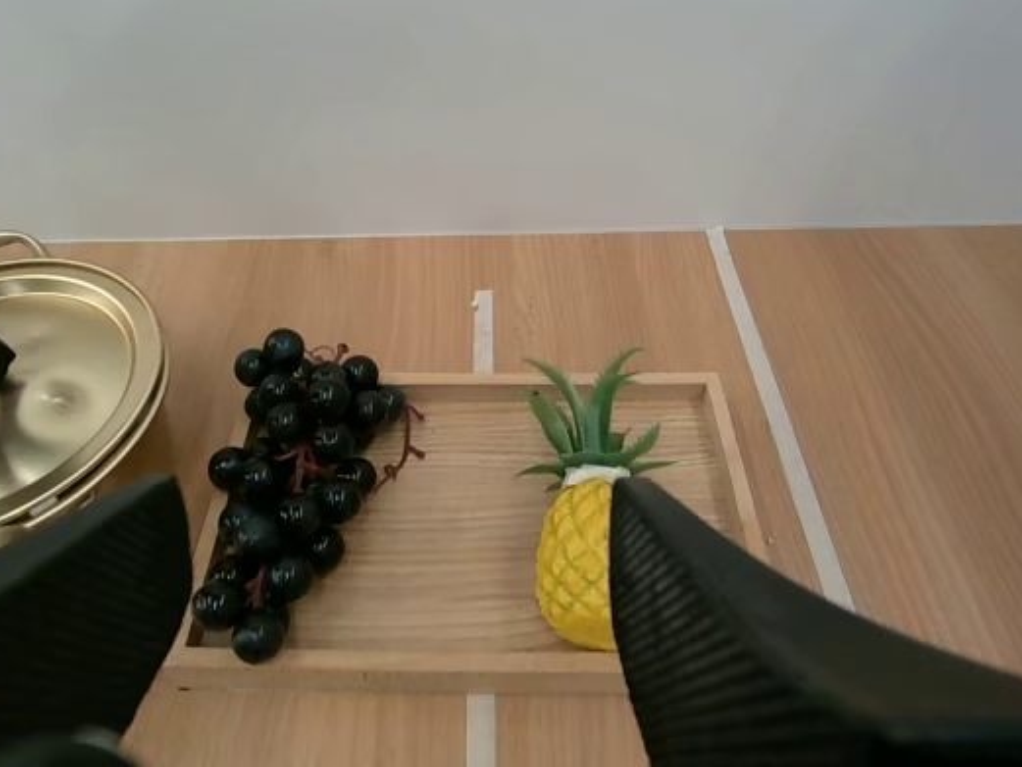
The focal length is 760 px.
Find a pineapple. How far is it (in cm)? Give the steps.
Pixel: (571, 562)
Endpoints: (587, 399), (611, 649)
Span in pixels = sqrt((611 - 587)^2 + (649 - 399)^2) = 251 px
True span ≈ 10.6 cm
Distance = focal length * true span / span in pixels = 760 * 10.6 / 251 = 32.1 cm
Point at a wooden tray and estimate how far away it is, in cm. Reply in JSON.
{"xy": [428, 609], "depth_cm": 34.2}
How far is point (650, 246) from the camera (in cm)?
52.8
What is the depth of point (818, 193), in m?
0.52
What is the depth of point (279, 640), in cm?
30.7
